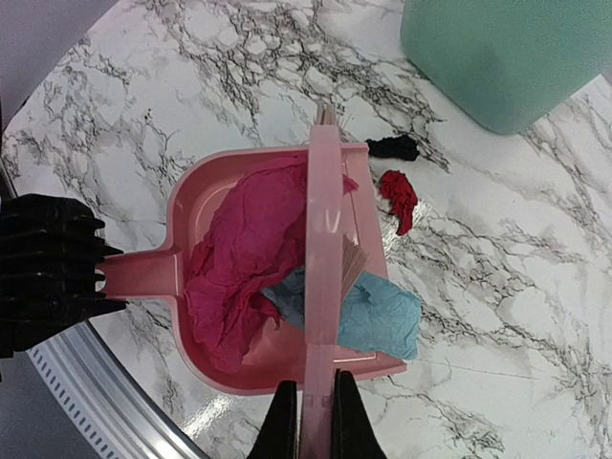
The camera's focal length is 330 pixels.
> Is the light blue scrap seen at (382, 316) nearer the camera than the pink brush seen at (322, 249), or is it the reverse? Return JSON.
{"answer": "pink brush"}
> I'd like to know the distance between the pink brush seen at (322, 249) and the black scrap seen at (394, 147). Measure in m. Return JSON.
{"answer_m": 0.249}
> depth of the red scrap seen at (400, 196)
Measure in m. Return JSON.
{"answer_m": 0.286}
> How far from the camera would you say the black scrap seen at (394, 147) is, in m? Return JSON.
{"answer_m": 0.304}
